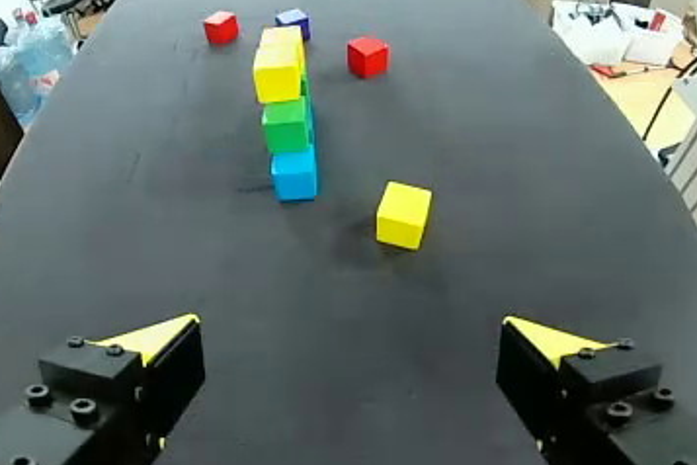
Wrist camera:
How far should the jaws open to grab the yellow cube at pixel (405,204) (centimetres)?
Best guess: 3.4 centimetres.
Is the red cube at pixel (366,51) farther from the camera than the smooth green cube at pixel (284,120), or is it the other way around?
The red cube lies farther out.
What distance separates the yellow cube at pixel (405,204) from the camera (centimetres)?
Maybe 27.5 centimetres.
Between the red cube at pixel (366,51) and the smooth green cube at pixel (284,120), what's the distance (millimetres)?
Approximately 156 millimetres.
